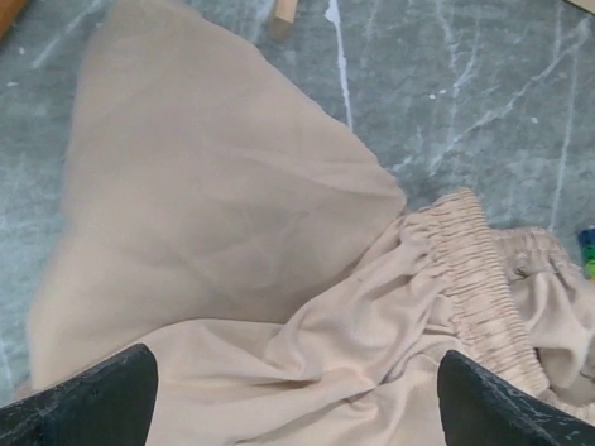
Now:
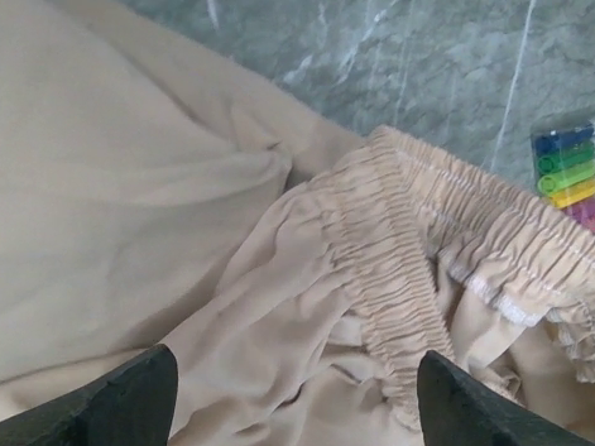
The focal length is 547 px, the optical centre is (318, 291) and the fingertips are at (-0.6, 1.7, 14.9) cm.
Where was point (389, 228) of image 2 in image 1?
[473, 239]
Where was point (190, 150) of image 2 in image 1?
[354, 159]
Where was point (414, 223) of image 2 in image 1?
[492, 237]
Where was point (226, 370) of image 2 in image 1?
[353, 335]
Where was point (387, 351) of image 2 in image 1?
[472, 334]
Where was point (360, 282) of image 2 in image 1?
[452, 273]
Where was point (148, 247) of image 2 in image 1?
[317, 222]
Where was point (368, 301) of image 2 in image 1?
[458, 289]
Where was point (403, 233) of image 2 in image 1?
[484, 242]
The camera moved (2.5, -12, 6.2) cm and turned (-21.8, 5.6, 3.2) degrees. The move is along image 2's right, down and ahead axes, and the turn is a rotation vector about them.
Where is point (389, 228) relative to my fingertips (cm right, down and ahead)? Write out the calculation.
In image 1: (473, 239)
Lens distortion: small
Without the rotation = (473, 239) rotated by (21.8, -5.6, -3.2) degrees = (421, 5)
Shift in y = 5 - 228 = -223 px
Pixels from centre = 5 - 291 = -286 px
Depth = (focal length · move down - pixels from centre · move ahead) / shift = (547 · (-12) - (-286) · 6.2) / (-223) = (-6564 - (-1773.2)) / (-223) = -4790.8 / (-223) = 21.5 cm
Right of the camera = (x - centre x) · depth / focal length = (389 - 318) · 21.5 / 547 = 2.8 cm
Down from the camera = (y - centre y) · depth / focal length = (228 - 291) · 21.5 / 547 = -2.5 cm
Offset = (right, down, depth) - fingertips = (2.8, -2.5, 21.5) - (-0.6, 1.7, 14.9) = (3.4, -4.2, 6.6) cm
Between the fingers? no
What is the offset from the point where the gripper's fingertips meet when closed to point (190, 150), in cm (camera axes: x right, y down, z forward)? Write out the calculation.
In image 1: (354, 159)
Lens distortion: small
Without the rotation = (354, 159) rotated by (21.8, -5.6, -3.2) degrees = (286, -98)
Shift in y = -98 - 150 = -248 px
Pixels from centre = -98 - 291 = -389 px
Depth = (focal length · move down - pixels from centre · move ahead) / shift = (547 · (-12) - (-389) · 6.2) / (-248) = (-6564 - (-2411.8)) / (-248) = -4152.2 / (-248) = 16.7 cm
Right of the camera = (x - centre x) · depth / focal length = (190 - 318) · 16.7 / 547 = -3.9 cm
Down from the camera = (y - centre y) · depth / focal length = (150 - 291) · 16.7 / 547 = -4.3 cm
Offset = (right, down, depth) - fingertips = (-3.9, -4.3, 16.7) - (-0.6, 1.7, 14.9) = (-3.3, -6.0, 1.8) cm
Between the fingers? no
